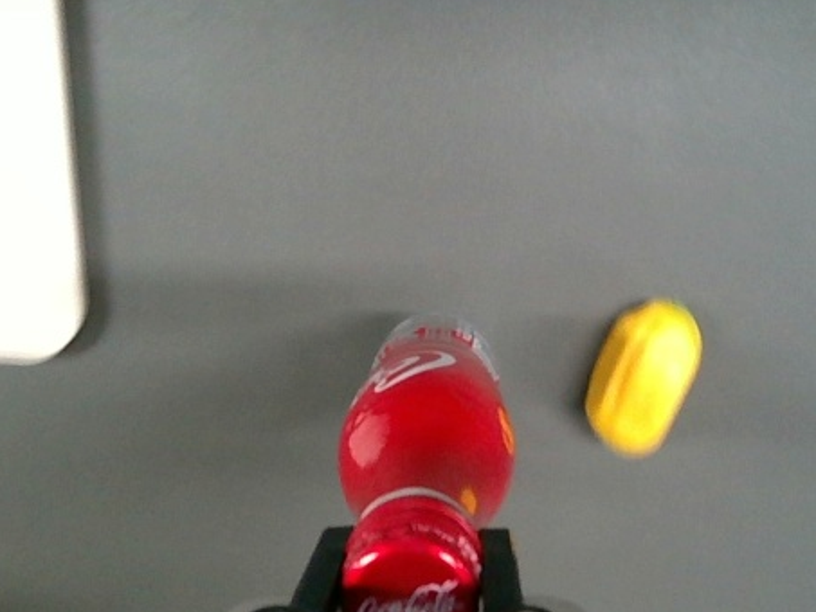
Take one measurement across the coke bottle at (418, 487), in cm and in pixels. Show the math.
Actual span ~ 4.3 cm
Edge pixels: (343, 487), (507, 487)
Span in pixels = 507 - 343 = 164 px
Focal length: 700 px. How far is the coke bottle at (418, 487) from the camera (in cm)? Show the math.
Depth = focal length * actual span / span in pixels = 700 * 4.3 / 164 = 18.4 cm
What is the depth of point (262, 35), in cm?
34.5
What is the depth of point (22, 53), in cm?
34.8
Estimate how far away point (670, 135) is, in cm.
35.6
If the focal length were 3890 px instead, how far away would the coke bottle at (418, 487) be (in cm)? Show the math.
Depth = focal length * actual span / span in pixels = 3890 * 4.3 / 164 = 102.0 cm
